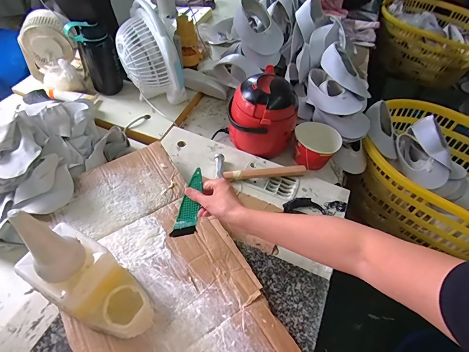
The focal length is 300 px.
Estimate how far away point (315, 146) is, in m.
0.824
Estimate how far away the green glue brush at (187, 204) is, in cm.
58.9
